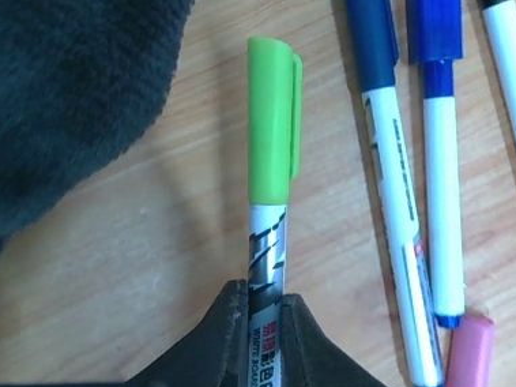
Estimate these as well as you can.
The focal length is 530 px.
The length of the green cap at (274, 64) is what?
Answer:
~4.0 cm
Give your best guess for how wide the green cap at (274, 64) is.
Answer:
~1.3 cm
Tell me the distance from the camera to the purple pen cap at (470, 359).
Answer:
~16.8 cm
